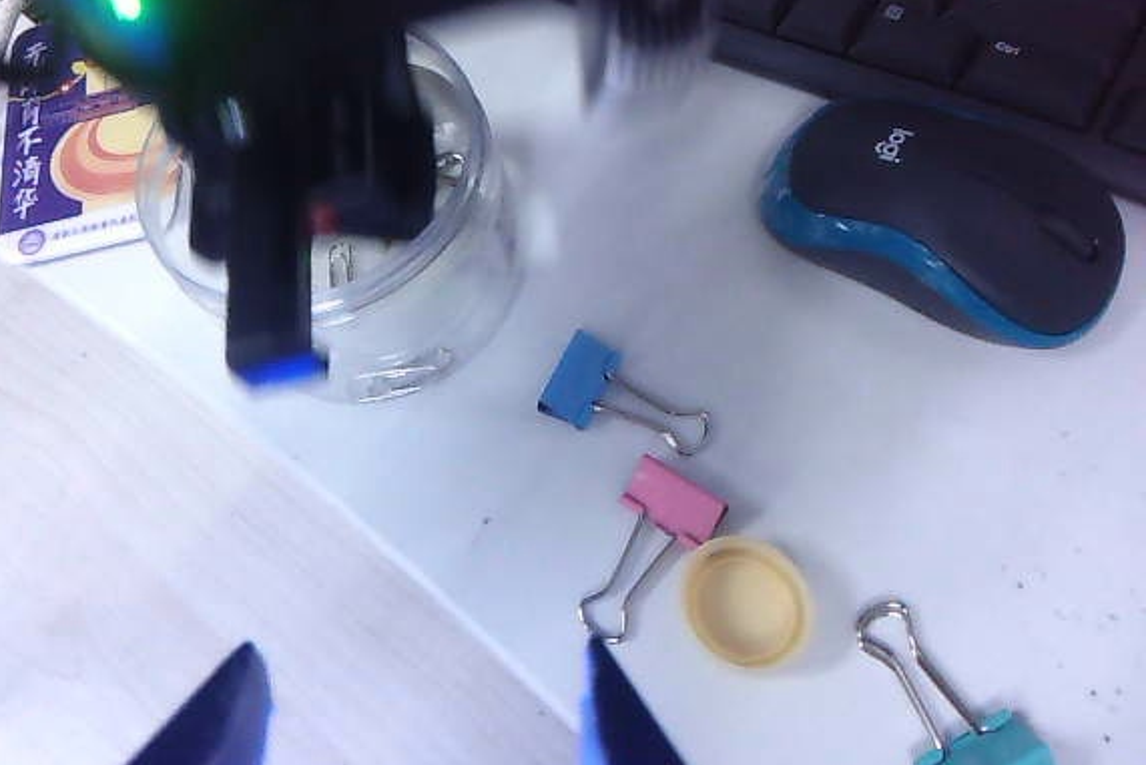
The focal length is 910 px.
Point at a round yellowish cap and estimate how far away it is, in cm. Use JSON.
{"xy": [745, 603], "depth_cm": 23.6}
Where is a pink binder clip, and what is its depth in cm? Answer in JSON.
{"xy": [669, 502], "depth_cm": 24.7}
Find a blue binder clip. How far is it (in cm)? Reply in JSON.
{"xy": [575, 382], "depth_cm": 26.7}
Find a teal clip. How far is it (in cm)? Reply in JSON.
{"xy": [984, 751], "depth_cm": 21.0}
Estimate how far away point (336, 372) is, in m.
0.291
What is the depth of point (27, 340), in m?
0.392
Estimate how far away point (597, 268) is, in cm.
29.3
